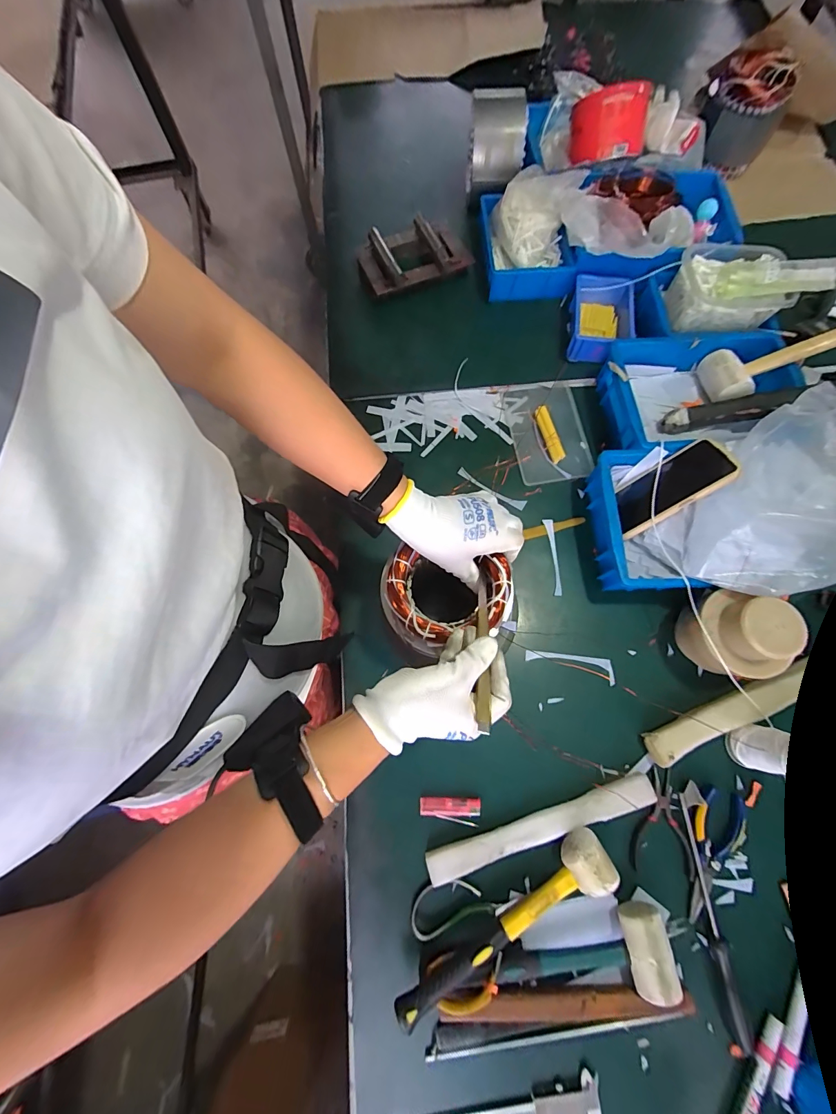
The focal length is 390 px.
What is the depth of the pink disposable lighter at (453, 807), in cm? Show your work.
Endpoints: (419, 807), (481, 808)
Physical size ≈ 8.0 cm
Apparent size = sqrt((481 - 419)^2 + (808 - 807)^2) = 62 px
Depth = focal length * physical size / apparent size = 390 * 8.0 / 62 = 50.3 cm
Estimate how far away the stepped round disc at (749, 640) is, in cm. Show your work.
Endpoints: (675, 626), (807, 646)
Physical size ≈ 17.1 cm
Apparent size = sqrt((807 - 675)^2 + (646 - 626)^2) = 134 px
Depth = focal length * physical size / apparent size = 390 * 17.1 / 134 = 49.8 cm
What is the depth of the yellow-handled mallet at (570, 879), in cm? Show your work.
Endpoints: (393, 1004), (609, 856)
Physical size ≈ 30.1 cm
Apparent size = sqrt((609 - 393)^2 + (1004 - 856)^2) = 262 px
Depth = focal length * physical size / apparent size = 390 * 30.1 / 262 = 44.8 cm
